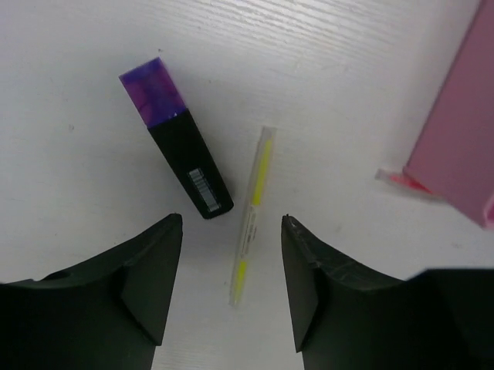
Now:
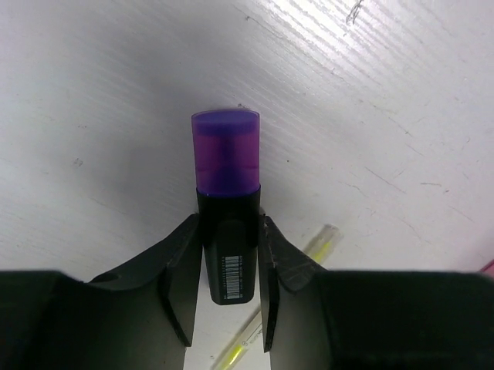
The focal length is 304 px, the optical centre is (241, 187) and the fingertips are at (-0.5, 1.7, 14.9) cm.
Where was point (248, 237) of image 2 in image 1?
[196, 151]
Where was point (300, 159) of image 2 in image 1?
[218, 77]
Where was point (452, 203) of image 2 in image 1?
[358, 78]
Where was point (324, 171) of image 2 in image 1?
[240, 81]
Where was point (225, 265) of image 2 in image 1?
[193, 180]
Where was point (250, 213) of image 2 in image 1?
[187, 129]
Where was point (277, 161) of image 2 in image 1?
[202, 84]
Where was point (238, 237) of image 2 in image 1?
[189, 152]
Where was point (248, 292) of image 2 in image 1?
[225, 201]
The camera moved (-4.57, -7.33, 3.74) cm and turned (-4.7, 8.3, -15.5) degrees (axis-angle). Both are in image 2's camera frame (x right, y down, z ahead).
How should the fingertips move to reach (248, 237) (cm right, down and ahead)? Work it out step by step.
Same point in image 1: (196, 151)
Lens distortion: small
Corrected for the turn = (196, 151) rotated by (4.7, -8.3, 15.5) degrees = (165, 107)
Disparity in y = 107 − 237 = -130 px
Pixels from centre = 107 − 187 = -80 px
Depth = (focal length × move down − pixels from centre × move ahead) / disparity = (304 × (-7.33) − (-80) × 3.74) / (-130) = (-2228.32 − (-299.2)) / (-130) = -1929.12 / (-130) = 14.8 cm
Right of the camera = (x − centre x) × depth / focal length = (248 − 241) × 14.8 / 304 = 0.3 cm
Down from the camera = (y − centre y) × depth / focal length = (237 − 187) × 14.8 / 304 = 2.4 cm
Offset = (right, down, depth) − fingertips = (0.3, 2.4, 14.8) − (-0.5, 1.7, 14.9) = (0.8, 0.7, -0.1) cm
Between the fingers? yes
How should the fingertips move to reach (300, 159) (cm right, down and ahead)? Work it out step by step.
Same point in image 1: (218, 77)
Lens distortion: small
Corrected for the turn = (218, 77) rotated by (4.7, -8.3, 15.5) degrees = (207, 38)
Disparity in y = 38 − 159 = -121 px
Pixels from centre = 38 − 187 = -149 px
Depth = (focal length × move down − pixels from centre × move ahead) / disparity = (304 × (-7.33) − (-149) × 3.74) / (-121) = (-2228.32 − (-557.26)) / (-121) = -1671.06 / (-121) = 13.8 cm
Right of the camera = (x − centre x) × depth / focal length = (300 − 241) × 13.8 / 304 = 2.7 cm
Down from the camera = (y − centre y) × depth / focal length = (159 − 187) × 13.8 / 304 = -1.3 cm
Offset = (right, down, depth) − fingertips = (2.7, -1.3, 13.8) − (-0.5, 1.7, 14.9) = (3.2, -3.0, -1.1) cm
Between the fingers? no
